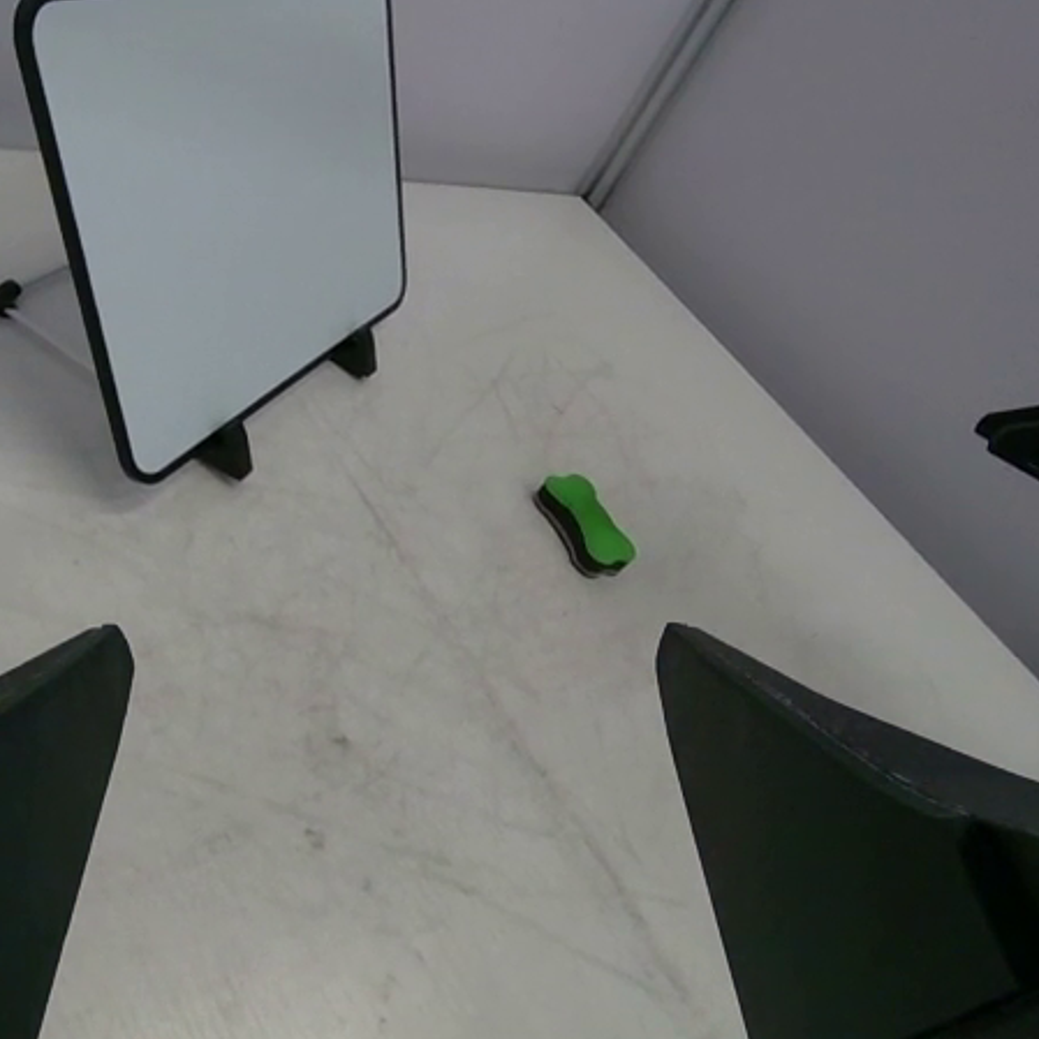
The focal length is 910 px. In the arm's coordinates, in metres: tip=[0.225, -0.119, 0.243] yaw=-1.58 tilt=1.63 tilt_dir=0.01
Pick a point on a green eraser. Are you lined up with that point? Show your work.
Green eraser: pixel (598, 544)
Where the gripper would land if lowered straight down: (129, 1026)
Offset right in the picture ~ 0.227 m
Offset up in the picture ~ 0.293 m
Picture right, in the arm's axes = (cos(yaw), sin(yaw)) = (cos(-1.58), sin(-1.58)) = (-0.009, -1.000)
Picture up, in the arm's axes = (-sin(yaw), cos(yaw)) = (1.000, -0.009)
Move = offset right * picture right + offset up * picture up = 0.227 * (-0.009, -1.000) + 0.293 * (1.000, -0.009) = (0.291, -0.230) m
New position = tip + move = (0.225, -0.119) + (0.291, -0.230) = (0.516, -0.349) m
Distance to move = sqrt(0.291**2 + (-0.230)**2) = 0.371 m
Lined up (within 0.02 m)? 0.371 >= 0.02, so no
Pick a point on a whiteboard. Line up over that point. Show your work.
Whiteboard: pixel (214, 112)
Where the gripper would land if lowered straight down: (129, 1026)
Offset right in the picture ~ -0.060 m (as if seen from straight overhead; perspective puts the point's pixel right of the landing spot)
Offset up in the picture ~ 0.349 m
Picture right, in the arm's axes = (cos(yaw), sin(yaw)) = (cos(-1.58), sin(-1.58)) = (-0.009, -1.000)
Picture up, in the arm's axes = (-sin(yaw), cos(yaw)) = (1.000, -0.009)
Move = offset right * picture right + offset up * picture up = -0.060 * (-0.009, -1.000) + 0.349 * (1.000, -0.009) = (0.350, 0.057) m
New position = tip + move = (0.225, -0.119) + (0.350, 0.057) = (0.575, -0.062) m
Distance to move = sqrt(0.350**2 + 0.057**2) = 0.355 m
Lined up already (within 0.02 m)? 0.355 >= 0.02, so no
